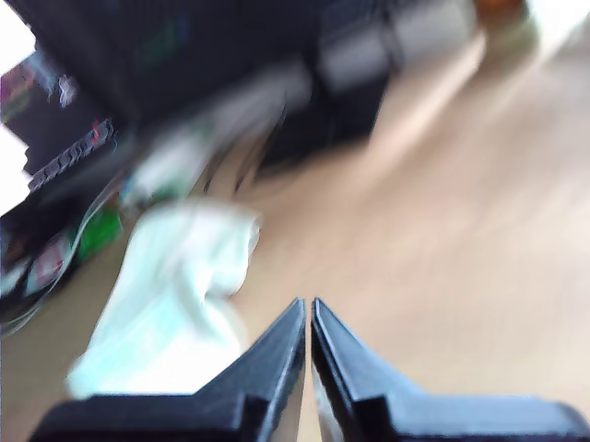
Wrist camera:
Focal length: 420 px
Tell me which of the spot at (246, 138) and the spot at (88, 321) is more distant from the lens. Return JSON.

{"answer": "spot at (246, 138)"}

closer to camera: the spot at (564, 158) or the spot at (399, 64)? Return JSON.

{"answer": "spot at (564, 158)"}

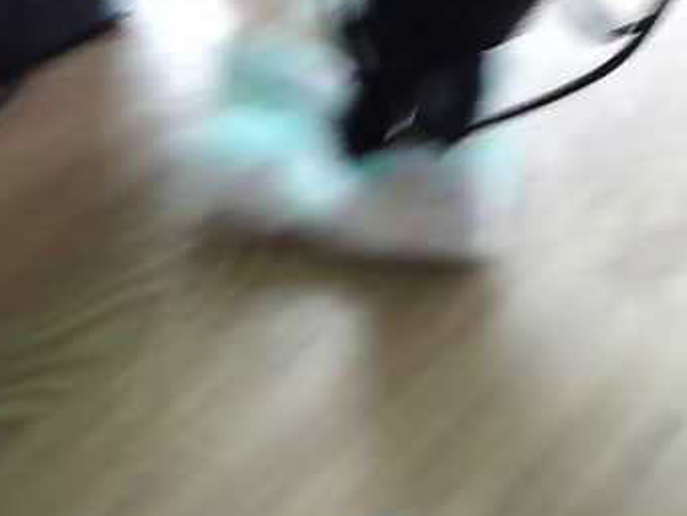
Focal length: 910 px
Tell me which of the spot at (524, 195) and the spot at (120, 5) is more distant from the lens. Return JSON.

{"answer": "spot at (120, 5)"}

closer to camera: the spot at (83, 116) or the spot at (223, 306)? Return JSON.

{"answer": "spot at (223, 306)"}

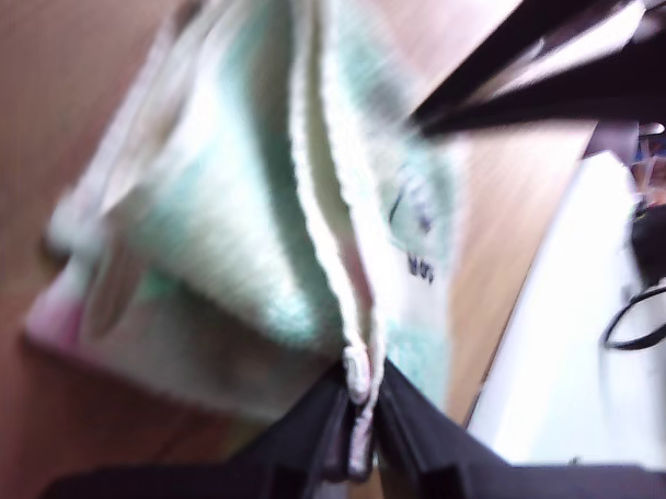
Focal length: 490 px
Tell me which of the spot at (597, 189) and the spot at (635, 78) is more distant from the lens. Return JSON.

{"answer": "spot at (597, 189)"}

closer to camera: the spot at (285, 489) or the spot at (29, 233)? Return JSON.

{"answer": "spot at (285, 489)"}

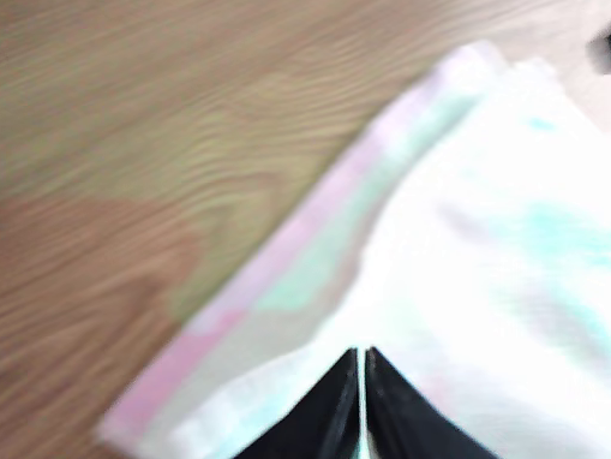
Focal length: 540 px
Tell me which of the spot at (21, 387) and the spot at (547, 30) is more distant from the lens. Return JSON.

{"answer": "spot at (547, 30)"}

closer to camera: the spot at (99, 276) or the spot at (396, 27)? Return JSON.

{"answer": "spot at (99, 276)"}

